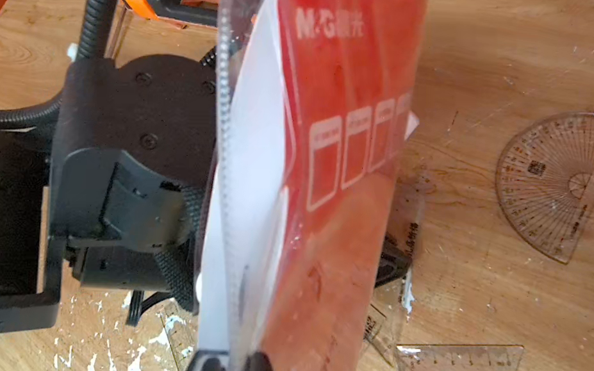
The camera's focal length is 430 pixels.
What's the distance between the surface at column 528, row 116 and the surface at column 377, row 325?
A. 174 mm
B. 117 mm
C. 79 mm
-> A. 174 mm
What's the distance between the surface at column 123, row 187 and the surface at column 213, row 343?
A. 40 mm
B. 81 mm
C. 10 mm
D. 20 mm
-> B. 81 mm
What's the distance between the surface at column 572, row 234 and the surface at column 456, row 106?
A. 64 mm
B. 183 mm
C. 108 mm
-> C. 108 mm
